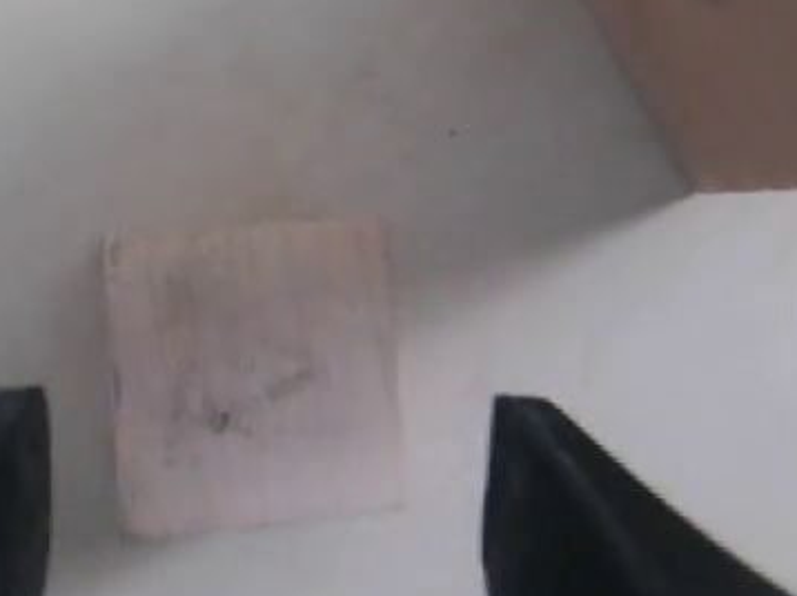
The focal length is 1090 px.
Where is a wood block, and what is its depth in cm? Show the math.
Position in the image: (252, 332)
Endpoints: (242, 229), (266, 524)
Size in the image = sqrt((266 - 242)^2 + (524 - 229)^2) = 296 px
Physical size: about 3.9 cm
Depth = focal length * physical size / size in the image = 1090 * 3.9 / 296 = 14.4 cm
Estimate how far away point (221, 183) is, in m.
0.18
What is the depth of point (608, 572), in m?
0.09
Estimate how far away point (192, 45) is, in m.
0.18
